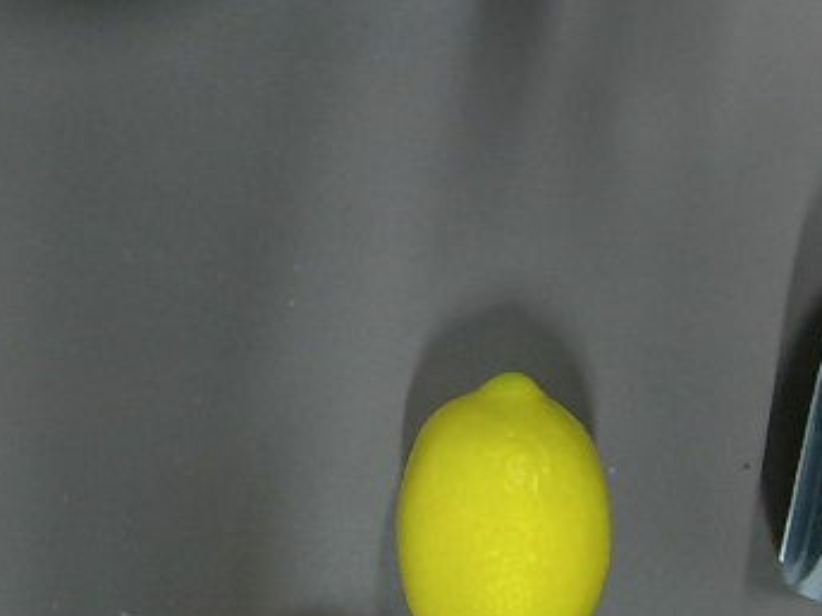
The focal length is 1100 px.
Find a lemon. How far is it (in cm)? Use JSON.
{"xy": [500, 497], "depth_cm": 31.1}
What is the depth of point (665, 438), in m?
0.37
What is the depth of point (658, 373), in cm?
37.4
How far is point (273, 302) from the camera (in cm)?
37.0
